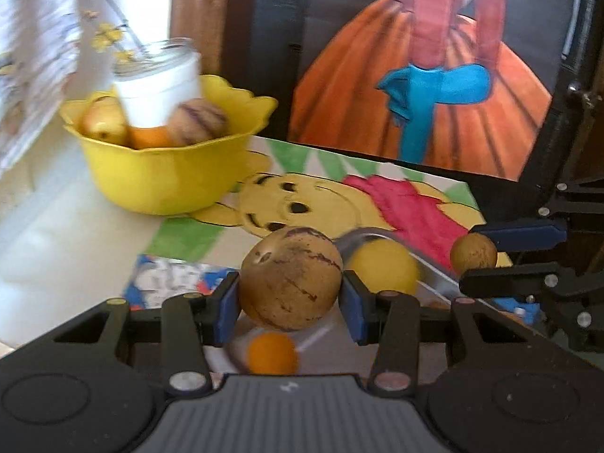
As a shutter curtain closes across the frame starting from the left, which is hidden last, the small orange fruit at pixel (272, 353) or the yellow fruit at pixel (105, 124)?
the small orange fruit
With one ping from a sonar on the camera, would it pick up the echo off the yellow fruit at pixel (105, 124) after the one off the orange dress at pixel (414, 24)?
no
Splitting the photo down the middle, which half would be wrong to throw away if the part of the yellow bowl at pixel (181, 179) is needed, left or right?
left
If this photo were flipped top-to-bottom, would the orange dress at pixel (414, 24) be to the left or right of the yellow fruit at pixel (105, 124)?
right
Suppose a lens blur is added that grows stronger with distance from the camera. Which of the large tan striped fruit at pixel (197, 119) or the orange dress at pixel (414, 24) would be less blurred?
the large tan striped fruit
Seen by the camera, which item is not farther right, the large tan striped fruit at pixel (197, 119) or the orange dress at pixel (414, 24)?
the large tan striped fruit
